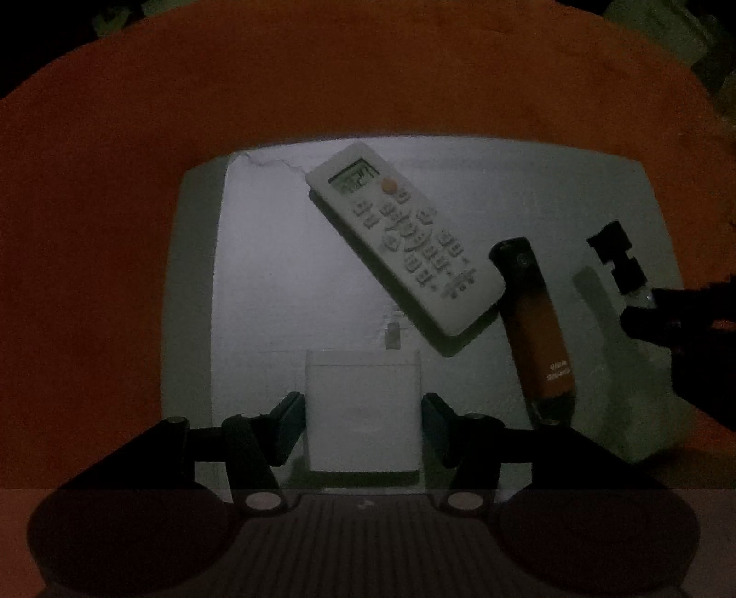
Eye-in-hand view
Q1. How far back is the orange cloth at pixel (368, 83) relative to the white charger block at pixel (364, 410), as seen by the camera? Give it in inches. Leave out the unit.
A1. 4.6

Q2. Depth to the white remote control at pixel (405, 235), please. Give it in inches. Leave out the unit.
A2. 7.2

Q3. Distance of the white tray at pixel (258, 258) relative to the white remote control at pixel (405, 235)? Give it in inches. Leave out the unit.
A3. 3.6

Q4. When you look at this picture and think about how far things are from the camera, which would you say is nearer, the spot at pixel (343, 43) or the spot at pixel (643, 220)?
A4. spot at pixel (643, 220)

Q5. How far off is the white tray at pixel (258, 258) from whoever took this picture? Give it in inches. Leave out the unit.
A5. 8.2

